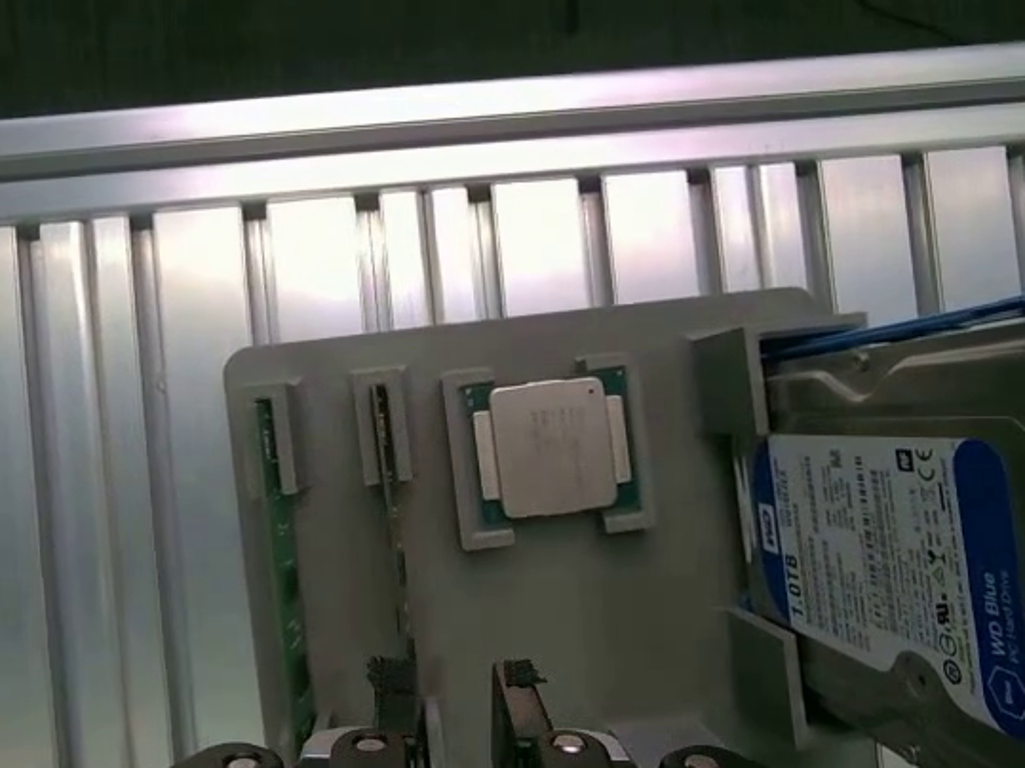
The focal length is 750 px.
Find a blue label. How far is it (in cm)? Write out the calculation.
Location: (769, 546)
Opposite edges: (756, 450), (777, 605)
Size in pixels = sqrt((777 - 756)^2 + (605 - 450)^2) = 156 px
True size ≈ 4.8 cm
Depth = focal length * true size / size in pixels = 750 * 4.8 / 156 = 23.1 cm
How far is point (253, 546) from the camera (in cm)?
25.4
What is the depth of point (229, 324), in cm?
26.1
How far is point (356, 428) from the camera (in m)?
0.254
